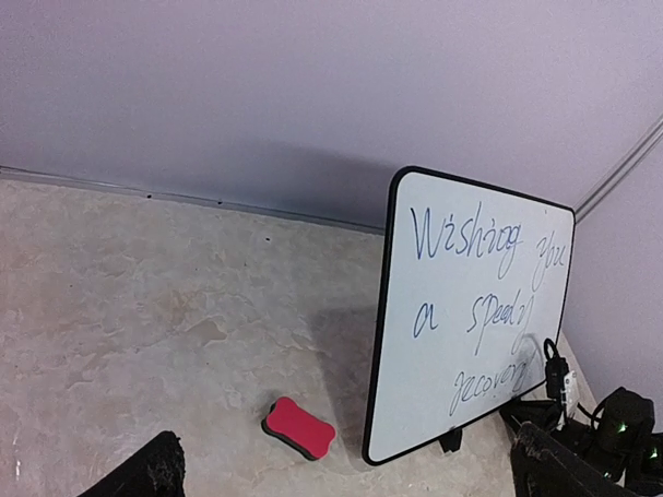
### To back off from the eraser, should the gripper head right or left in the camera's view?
right

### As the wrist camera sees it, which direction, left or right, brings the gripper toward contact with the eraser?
left

